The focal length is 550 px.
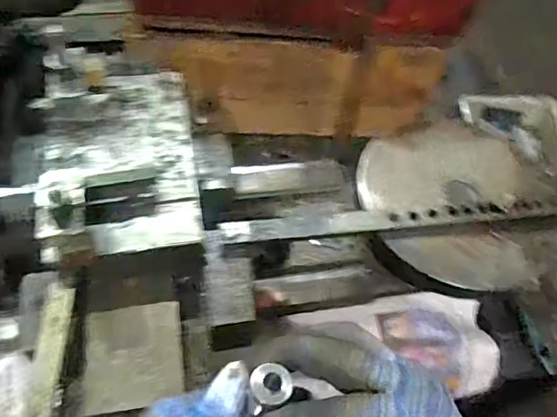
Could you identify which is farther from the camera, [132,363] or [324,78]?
[324,78]

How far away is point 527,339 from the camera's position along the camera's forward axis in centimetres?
59.1

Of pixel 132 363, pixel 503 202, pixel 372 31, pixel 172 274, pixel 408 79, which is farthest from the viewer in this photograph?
pixel 408 79

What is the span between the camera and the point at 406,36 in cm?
57.9

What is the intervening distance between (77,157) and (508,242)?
1.235 ft

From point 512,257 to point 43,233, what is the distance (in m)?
0.39

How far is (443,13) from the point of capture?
54.3 centimetres

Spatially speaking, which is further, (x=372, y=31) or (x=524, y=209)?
(x=372, y=31)

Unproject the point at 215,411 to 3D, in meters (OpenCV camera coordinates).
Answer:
(-0.030, 0.098, 0.266)

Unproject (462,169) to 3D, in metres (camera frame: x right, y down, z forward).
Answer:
(0.177, -0.037, 0.539)

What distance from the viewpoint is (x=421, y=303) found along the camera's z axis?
1.857 ft

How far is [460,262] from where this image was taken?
1.599 ft

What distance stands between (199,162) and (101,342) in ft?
0.62

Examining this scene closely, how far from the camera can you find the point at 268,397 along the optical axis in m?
0.27

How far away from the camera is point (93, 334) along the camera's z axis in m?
0.41

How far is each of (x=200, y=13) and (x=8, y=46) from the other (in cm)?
23.1

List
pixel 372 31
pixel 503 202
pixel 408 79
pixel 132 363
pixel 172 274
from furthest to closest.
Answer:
pixel 408 79
pixel 372 31
pixel 503 202
pixel 172 274
pixel 132 363

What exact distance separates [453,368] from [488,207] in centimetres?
17.1

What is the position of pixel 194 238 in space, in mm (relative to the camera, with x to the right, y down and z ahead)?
(-63, 23, 416)

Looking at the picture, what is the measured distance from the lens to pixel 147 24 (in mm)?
564

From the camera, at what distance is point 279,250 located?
50.7 cm

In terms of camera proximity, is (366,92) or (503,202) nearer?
(503,202)

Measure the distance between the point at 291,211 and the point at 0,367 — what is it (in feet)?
1.02
